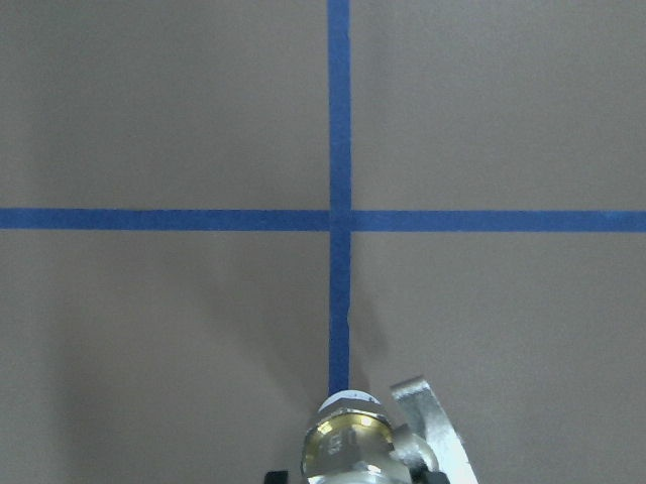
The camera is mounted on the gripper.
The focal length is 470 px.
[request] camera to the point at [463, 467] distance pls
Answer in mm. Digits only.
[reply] 169
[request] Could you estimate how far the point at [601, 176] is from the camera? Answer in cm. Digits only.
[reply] 21.3
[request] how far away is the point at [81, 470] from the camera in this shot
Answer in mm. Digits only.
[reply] 236
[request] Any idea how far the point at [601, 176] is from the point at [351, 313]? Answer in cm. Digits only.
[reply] 13.0
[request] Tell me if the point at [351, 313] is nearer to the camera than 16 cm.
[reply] Nope.
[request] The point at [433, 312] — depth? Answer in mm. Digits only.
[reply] 222
